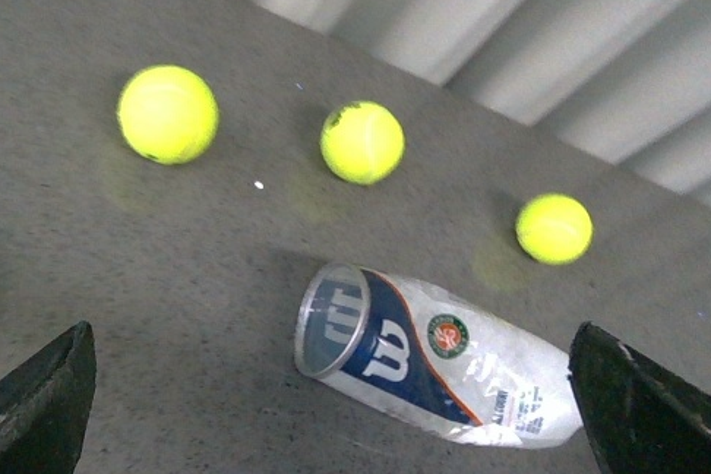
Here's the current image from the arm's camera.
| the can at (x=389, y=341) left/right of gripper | Right |
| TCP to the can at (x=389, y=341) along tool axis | 18.3 centimetres |
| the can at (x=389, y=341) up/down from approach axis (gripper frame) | 15.8 centimetres down |
